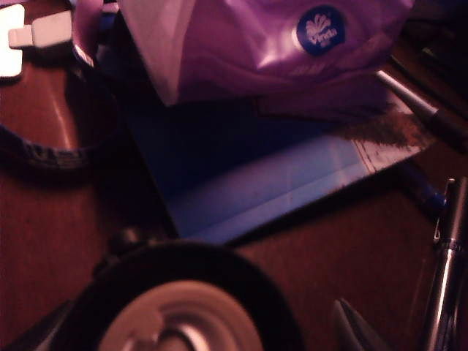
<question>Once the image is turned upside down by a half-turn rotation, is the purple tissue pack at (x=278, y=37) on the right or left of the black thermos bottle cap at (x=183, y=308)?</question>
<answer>Left</answer>
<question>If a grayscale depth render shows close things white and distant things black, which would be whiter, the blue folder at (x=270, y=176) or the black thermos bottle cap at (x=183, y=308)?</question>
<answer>The black thermos bottle cap</answer>
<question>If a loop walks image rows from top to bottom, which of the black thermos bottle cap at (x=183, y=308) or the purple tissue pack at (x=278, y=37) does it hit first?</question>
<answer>The purple tissue pack</answer>
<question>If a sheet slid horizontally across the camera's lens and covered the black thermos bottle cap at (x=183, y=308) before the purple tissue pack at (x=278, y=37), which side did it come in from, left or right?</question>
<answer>Left</answer>
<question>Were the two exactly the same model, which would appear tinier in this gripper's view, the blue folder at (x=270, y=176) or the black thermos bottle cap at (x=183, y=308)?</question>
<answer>The blue folder</answer>
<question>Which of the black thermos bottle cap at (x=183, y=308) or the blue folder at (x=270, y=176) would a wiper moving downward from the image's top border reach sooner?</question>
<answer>The blue folder</answer>
